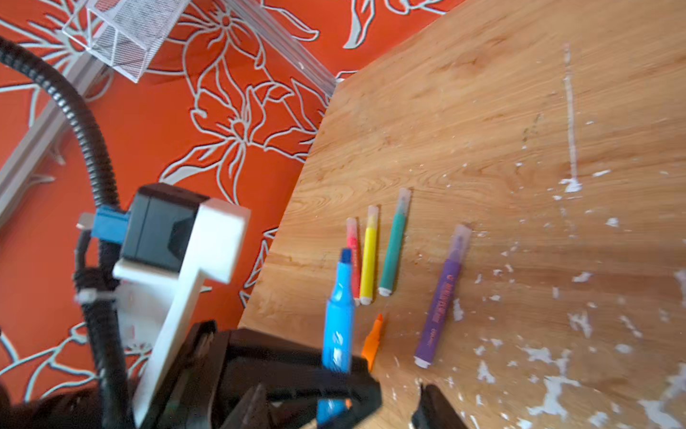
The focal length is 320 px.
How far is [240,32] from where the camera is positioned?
0.749 metres

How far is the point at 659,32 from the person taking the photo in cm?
27.5

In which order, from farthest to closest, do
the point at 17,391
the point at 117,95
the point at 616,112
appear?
the point at 117,95 > the point at 17,391 > the point at 616,112

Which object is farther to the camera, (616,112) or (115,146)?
(115,146)

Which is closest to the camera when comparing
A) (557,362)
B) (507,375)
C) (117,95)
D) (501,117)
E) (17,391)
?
(557,362)

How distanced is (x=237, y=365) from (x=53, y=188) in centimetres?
58.7

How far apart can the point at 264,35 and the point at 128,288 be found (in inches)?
30.61

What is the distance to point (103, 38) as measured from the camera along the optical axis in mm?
557

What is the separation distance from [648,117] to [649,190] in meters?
0.063

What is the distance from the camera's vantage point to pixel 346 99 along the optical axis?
2.461ft

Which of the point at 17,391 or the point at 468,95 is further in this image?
the point at 17,391

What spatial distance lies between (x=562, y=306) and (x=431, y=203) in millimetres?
179

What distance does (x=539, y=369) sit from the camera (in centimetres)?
23.2

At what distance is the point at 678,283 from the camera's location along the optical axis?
19.8 centimetres

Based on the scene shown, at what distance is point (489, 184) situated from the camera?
1.112 feet

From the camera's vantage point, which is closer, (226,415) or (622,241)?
(226,415)

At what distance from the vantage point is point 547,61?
35.2 centimetres

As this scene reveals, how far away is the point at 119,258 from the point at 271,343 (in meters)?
0.084

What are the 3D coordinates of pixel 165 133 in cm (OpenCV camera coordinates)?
(-35.5, -15.2, 64.3)

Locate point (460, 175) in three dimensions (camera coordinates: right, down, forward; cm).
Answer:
(13.6, -4.2, 37.5)

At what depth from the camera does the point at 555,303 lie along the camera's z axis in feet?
0.801

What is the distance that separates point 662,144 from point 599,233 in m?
0.075

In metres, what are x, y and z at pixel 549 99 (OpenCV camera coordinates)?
(0.210, -0.110, 0.329)
